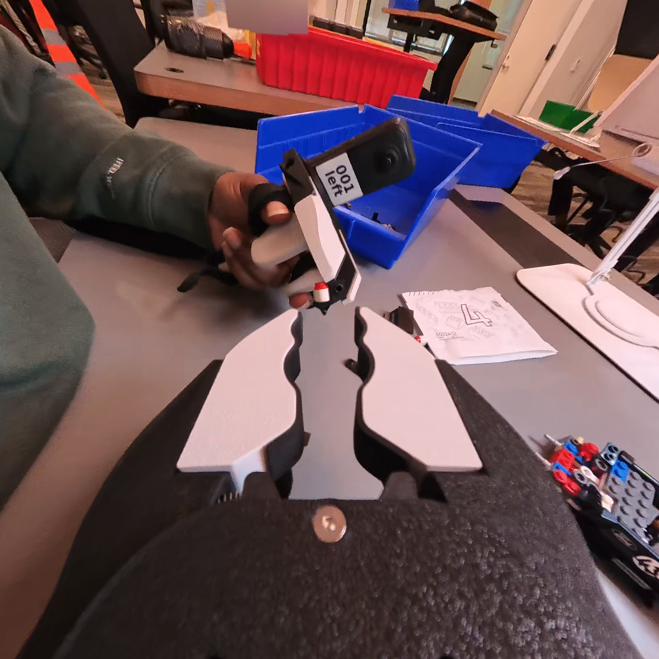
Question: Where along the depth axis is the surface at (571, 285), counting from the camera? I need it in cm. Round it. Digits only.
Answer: 39

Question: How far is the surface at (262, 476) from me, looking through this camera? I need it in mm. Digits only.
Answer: 60

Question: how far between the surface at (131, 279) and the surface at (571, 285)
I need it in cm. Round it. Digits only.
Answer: 54

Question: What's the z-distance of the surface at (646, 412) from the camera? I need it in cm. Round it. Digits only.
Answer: 26

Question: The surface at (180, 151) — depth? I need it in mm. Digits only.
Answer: 246

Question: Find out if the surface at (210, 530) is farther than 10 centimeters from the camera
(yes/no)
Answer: no

